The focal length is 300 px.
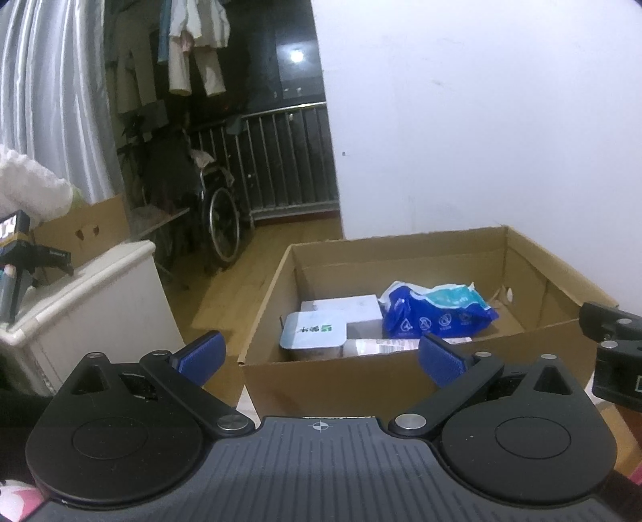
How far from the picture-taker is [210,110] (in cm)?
210.9

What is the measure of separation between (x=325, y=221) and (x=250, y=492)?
237.7 cm

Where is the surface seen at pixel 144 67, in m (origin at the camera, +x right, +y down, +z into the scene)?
(-1.297, -1.435, 1.522)

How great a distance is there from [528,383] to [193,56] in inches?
89.71

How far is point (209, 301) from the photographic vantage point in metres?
1.505

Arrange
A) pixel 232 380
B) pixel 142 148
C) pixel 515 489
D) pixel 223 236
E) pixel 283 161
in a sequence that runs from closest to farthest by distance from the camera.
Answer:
pixel 515 489 < pixel 232 380 < pixel 142 148 < pixel 223 236 < pixel 283 161

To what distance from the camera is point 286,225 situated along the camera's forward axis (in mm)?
2444

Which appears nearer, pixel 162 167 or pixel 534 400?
pixel 534 400

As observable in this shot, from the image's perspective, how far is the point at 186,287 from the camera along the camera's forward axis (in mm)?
1646

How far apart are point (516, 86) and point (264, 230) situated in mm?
2109

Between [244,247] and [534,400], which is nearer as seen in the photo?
[534,400]

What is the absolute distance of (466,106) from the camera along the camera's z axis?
2.257ft

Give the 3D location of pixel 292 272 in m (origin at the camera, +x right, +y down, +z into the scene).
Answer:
(-0.037, 0.008, 0.353)

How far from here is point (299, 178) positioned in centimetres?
231.8

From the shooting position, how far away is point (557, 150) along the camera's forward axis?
27.09 inches

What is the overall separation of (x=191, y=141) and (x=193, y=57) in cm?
80.3

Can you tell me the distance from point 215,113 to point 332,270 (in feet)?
7.649

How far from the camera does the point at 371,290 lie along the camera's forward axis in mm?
379

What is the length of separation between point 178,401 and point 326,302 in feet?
0.986

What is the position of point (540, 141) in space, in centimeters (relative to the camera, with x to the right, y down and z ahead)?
(67.5, -38.6, 69.0)

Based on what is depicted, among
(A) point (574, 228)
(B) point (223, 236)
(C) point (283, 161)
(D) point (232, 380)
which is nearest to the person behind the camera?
(A) point (574, 228)

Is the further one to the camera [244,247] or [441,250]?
[244,247]

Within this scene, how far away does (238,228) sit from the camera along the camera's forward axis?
195.6 cm
